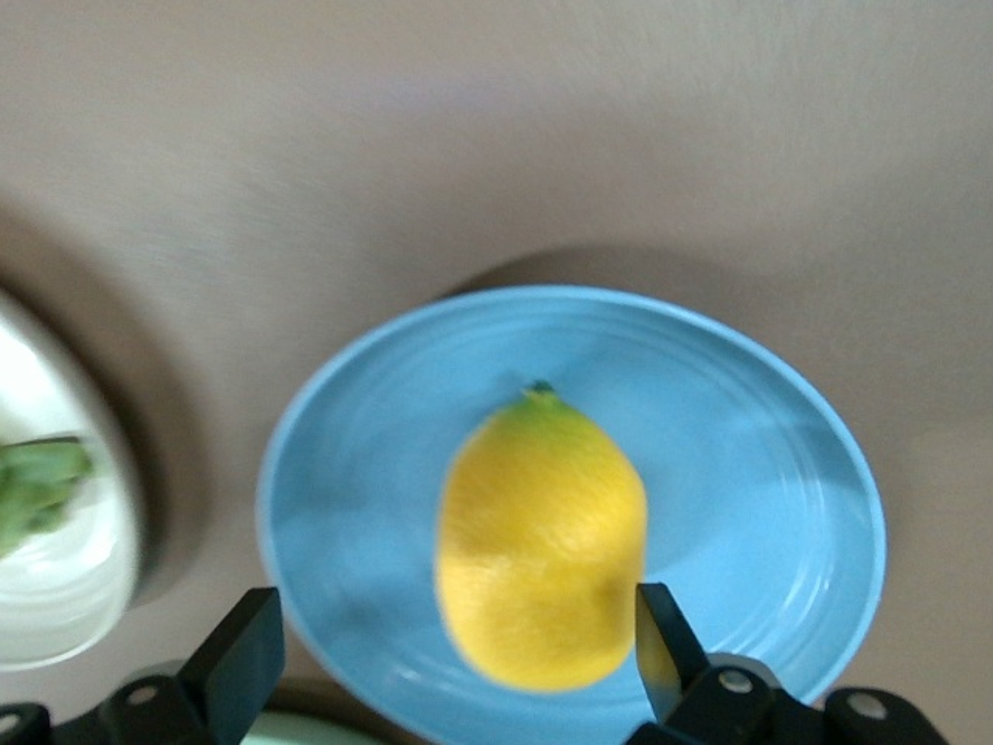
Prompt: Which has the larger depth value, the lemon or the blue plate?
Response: The blue plate is the farther one.

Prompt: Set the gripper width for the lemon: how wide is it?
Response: Roughly 59 millimetres.

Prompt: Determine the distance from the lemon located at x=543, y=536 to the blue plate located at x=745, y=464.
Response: Looks like 79 millimetres.

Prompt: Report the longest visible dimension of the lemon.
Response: Somewhere around 87 millimetres.

